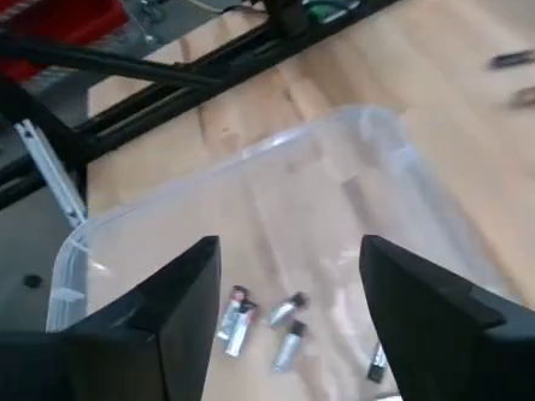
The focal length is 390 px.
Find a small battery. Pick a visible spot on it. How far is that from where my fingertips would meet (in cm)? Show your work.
Where the fingertips would meet: at (297, 251), depth: about 10.9 cm
Small battery: at (247, 311), depth: about 37.1 cm
Forward = object depth - fingertip depth = 37.1 - 10.9 = 26.2 cm
Right of the fingertips: about -2.2 cm
Down from the fingertips: about 10.1 cm
Straight-line distance = sqrt(forward^2 + right^2 + down^2) = sqrt(26.2^2 + (-2.2)^2 + 10.1^2) = 28.2 cm
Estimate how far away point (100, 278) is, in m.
0.47
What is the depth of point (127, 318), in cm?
6.1
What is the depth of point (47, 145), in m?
0.53
